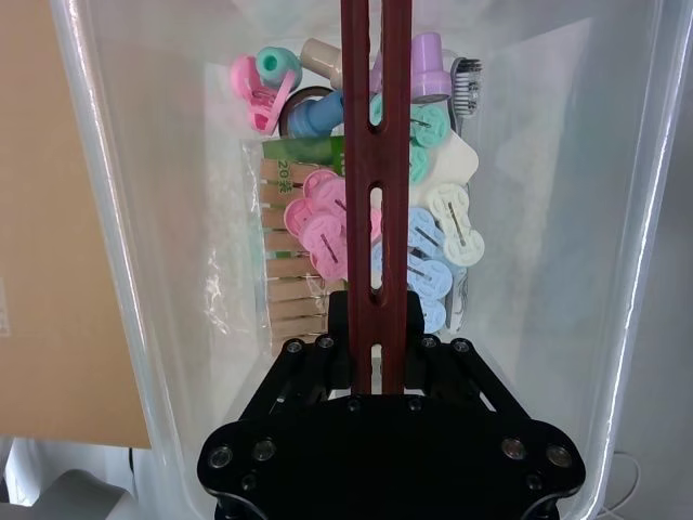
In this image, the depth of the surface at column 489, row 449 is roughly 0.109 meters.
The distance from the surface at column 88, row 197 to the surface at column 418, row 424 is 0.422 meters.
In the real scene, the surface at column 331, row 452 and the surface at column 26, row 151 are separated by 0.452 meters, point to point.
